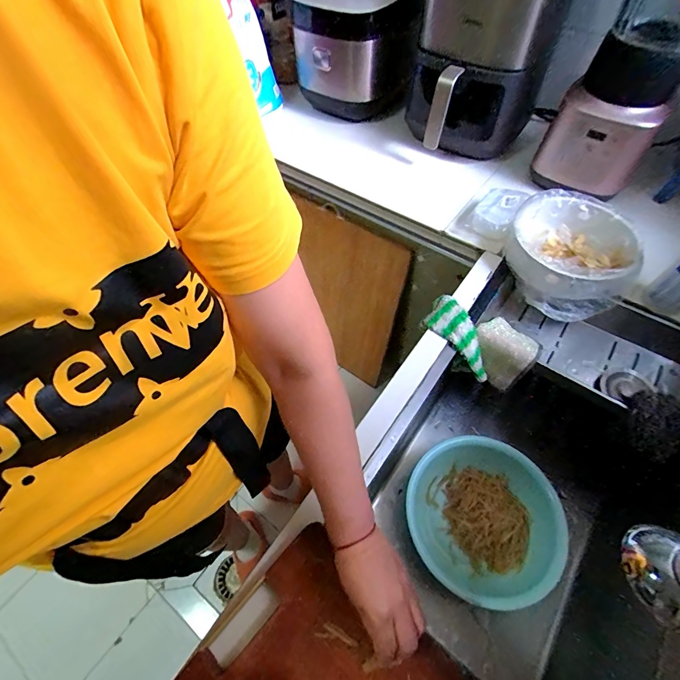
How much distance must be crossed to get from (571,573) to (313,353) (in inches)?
28.17

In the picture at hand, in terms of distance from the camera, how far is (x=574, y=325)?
65.4cm

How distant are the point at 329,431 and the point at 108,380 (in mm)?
189

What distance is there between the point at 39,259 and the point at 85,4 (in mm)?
93

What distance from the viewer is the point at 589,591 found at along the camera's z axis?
623 millimetres

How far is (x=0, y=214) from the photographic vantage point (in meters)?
0.13

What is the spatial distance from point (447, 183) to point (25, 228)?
83.6 cm

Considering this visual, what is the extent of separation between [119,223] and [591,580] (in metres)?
0.86

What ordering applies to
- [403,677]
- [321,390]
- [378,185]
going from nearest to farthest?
[321,390] → [403,677] → [378,185]

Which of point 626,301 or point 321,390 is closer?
point 321,390

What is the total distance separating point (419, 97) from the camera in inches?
32.48

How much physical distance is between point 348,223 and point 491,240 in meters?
0.37

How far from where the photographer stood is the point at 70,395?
18.2 cm

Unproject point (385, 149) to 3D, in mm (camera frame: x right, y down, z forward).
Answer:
(115, -487, 920)

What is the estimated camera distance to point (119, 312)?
18.2 cm

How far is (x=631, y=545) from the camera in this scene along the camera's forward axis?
9.78 inches

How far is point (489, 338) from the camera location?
59.7 cm

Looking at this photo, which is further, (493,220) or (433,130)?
(433,130)

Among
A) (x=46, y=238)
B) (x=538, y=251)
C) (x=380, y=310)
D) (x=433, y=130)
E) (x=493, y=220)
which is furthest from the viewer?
(x=380, y=310)

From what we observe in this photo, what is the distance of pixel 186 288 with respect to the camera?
0.637ft

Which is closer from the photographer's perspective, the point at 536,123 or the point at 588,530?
the point at 588,530

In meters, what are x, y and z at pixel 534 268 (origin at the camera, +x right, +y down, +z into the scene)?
(0.335, -0.123, 0.617)

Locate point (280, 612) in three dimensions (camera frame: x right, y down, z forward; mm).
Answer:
(-65, 299, 394)
